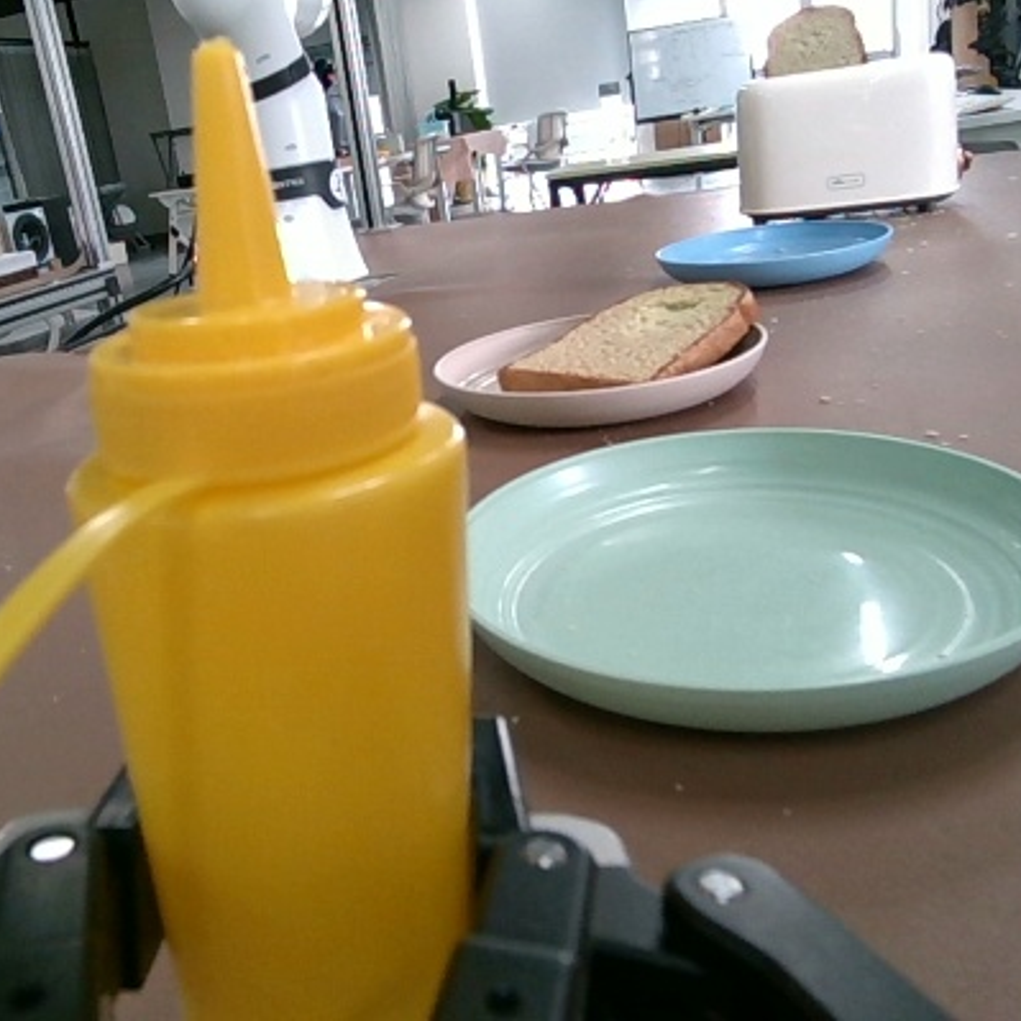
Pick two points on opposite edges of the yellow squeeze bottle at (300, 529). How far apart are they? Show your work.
True size: about 3.5 cm
Edges: (132, 535), (462, 525)
Apparent size = sqrt((462 - 132)^2 + (535 - 525)^2) = 330 px
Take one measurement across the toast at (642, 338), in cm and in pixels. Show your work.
True size: about 15.6 cm
Edges: (501, 373), (757, 310)
Apparent size = sqrt((757 - 501)^2 + (373 - 310)^2) = 264 px
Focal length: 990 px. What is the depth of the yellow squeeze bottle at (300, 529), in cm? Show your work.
Depth = focal length * true size / apparent size = 990 * 3.5 / 330 = 10.5 cm
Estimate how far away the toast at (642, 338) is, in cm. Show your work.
Depth = focal length * true size / apparent size = 990 * 15.6 / 264 = 58.5 cm
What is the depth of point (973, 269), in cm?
77.1
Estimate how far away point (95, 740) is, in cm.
31.4
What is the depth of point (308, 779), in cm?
10.4
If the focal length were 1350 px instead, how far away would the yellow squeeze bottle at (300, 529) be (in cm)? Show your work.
Depth = focal length * true size / apparent size = 1350 * 3.5 / 330 = 14.3 cm
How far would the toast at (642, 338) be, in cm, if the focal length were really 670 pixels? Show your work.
Depth = focal length * true size / apparent size = 670 * 15.6 / 264 = 39.6 cm
